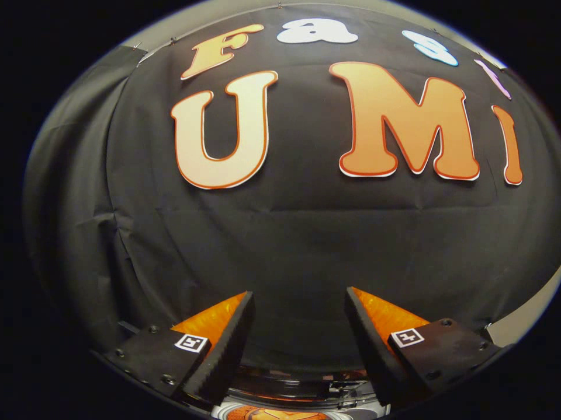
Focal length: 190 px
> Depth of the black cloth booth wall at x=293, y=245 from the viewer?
Close to 40.3 centimeters.
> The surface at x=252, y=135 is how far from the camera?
35.4 centimeters from the camera.
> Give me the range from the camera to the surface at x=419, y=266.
Maybe 34.4 centimeters.
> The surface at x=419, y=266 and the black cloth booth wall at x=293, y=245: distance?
31.8 centimeters or so.
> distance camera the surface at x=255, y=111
Depth: 33.8 centimeters.
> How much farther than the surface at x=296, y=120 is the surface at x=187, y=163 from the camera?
Close to 8.7 centimeters.
